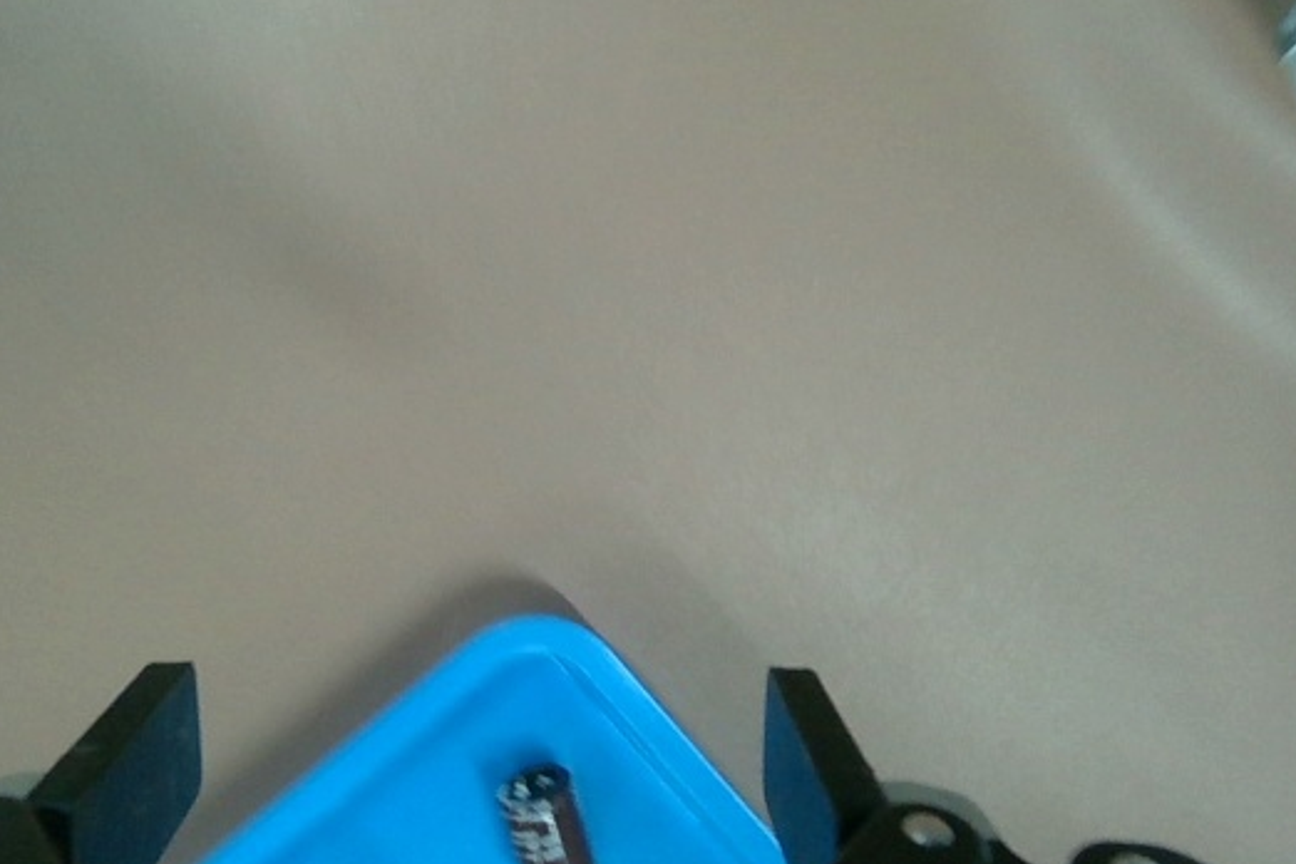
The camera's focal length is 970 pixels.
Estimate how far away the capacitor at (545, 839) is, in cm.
37.8
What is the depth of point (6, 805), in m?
0.109
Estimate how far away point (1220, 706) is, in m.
0.406
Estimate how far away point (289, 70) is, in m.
0.368
